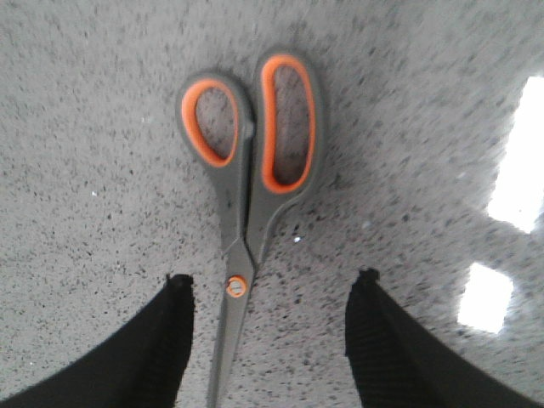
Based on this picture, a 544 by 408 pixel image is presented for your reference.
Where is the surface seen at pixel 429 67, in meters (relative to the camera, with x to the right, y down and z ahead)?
(0.067, -0.051, 0.181)

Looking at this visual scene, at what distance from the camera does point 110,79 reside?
0.236m

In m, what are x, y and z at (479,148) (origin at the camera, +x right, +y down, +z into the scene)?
(0.087, -0.016, 0.178)

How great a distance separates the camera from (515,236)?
17.6 cm

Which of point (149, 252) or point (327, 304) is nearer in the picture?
point (327, 304)

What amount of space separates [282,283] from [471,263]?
8.9cm

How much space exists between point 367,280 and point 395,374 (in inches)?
4.77

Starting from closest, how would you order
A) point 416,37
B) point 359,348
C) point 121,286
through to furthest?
point 359,348, point 416,37, point 121,286

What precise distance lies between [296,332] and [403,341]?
0.461 feet

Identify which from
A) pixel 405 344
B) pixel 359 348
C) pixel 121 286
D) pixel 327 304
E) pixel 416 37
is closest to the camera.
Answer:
pixel 405 344

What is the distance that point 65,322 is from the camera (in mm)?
266

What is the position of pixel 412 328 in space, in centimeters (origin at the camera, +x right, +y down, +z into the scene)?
(2.9, 2.9, 8.8)

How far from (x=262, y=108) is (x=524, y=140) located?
4.43 inches

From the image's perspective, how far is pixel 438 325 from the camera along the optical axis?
0.625 ft

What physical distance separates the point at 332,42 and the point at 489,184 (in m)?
0.093

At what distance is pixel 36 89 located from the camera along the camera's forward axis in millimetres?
255

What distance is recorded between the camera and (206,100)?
22.0 centimetres

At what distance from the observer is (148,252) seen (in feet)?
0.788

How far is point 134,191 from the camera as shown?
0.239 metres

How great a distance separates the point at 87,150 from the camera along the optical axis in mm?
247

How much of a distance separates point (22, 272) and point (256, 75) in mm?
203

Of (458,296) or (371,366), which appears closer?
(371,366)

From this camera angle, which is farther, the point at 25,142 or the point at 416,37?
the point at 25,142
